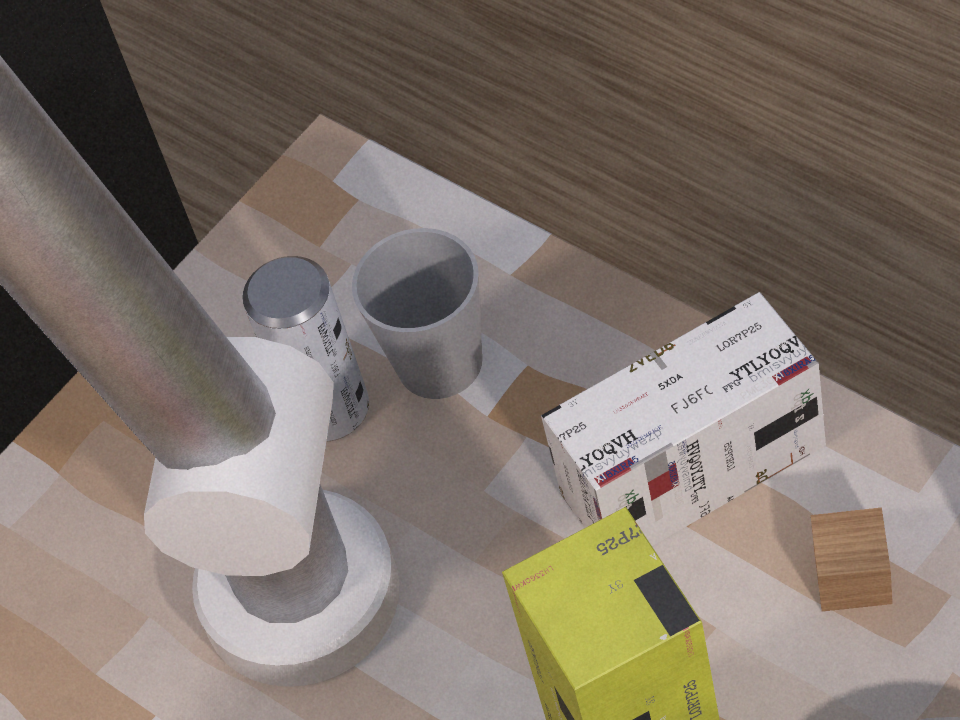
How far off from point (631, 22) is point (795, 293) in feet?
1.333

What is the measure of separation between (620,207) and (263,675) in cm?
120.8

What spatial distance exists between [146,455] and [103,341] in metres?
0.366

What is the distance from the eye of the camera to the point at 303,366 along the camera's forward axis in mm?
1456

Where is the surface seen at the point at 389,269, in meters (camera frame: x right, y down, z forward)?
(-0.057, -0.057, 1.640)

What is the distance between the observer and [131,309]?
1.310 m

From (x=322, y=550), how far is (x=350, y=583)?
5.1 centimetres

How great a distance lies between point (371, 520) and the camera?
1579 millimetres

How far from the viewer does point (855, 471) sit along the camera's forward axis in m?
1.585

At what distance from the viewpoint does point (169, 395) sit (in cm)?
135.8

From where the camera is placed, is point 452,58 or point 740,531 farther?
point 452,58

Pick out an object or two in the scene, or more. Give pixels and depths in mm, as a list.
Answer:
- can (311,327): 1558 mm
- box (690,423): 1514 mm

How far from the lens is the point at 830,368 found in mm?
2527

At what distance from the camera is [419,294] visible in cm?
166.5

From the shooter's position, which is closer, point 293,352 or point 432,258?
point 293,352

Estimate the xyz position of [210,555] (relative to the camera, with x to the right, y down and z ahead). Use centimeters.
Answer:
(-15.0, 10.9, 145.5)

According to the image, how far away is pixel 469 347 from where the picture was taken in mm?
1629

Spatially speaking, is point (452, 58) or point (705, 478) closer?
point (705, 478)
